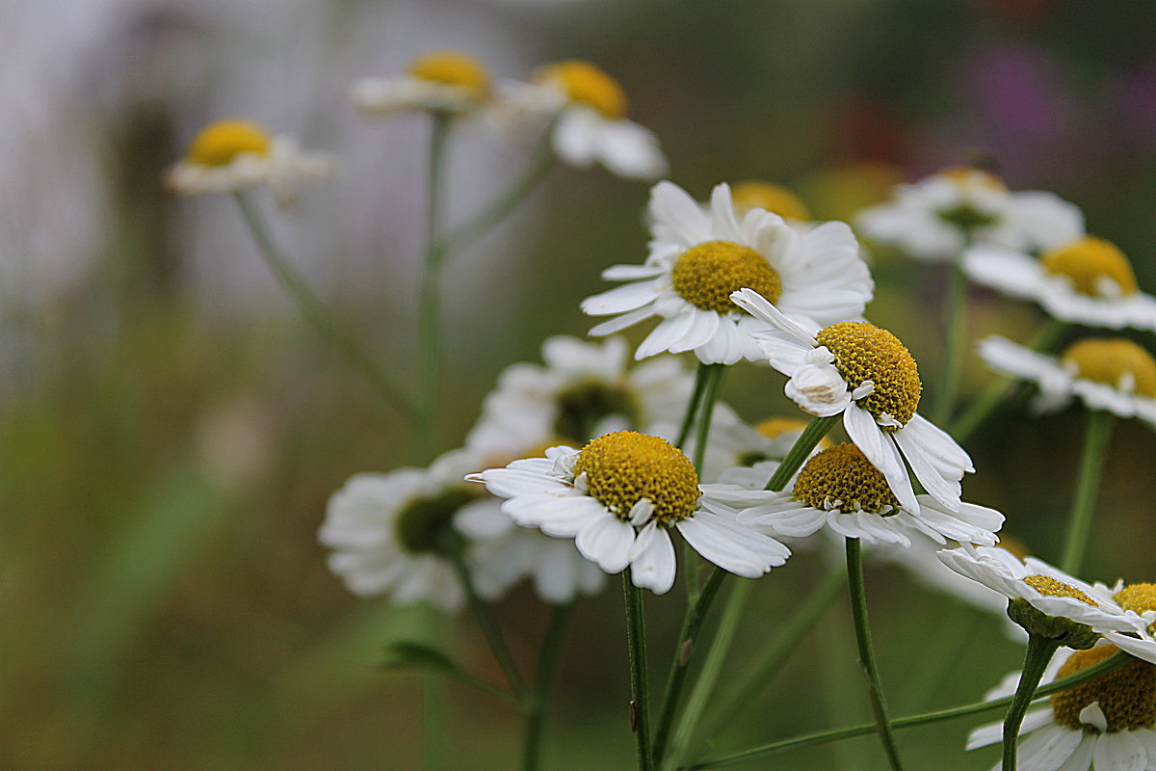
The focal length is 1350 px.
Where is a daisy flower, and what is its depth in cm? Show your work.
Pixel: (630, 508)
Edge pixels: (470, 475), (790, 554)
Size in pixels = √((790 - 470)² + (554 - 475)²) = 330 px
True size ≈ 2.1 cm
Depth = focal length × true size / size in pixels = 1350 × 2.1 / 330 = 8.6 cm
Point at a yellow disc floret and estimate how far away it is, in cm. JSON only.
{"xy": [640, 475], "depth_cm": 8.5}
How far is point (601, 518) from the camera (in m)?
0.08
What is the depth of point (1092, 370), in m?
0.12
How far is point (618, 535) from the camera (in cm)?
8.3
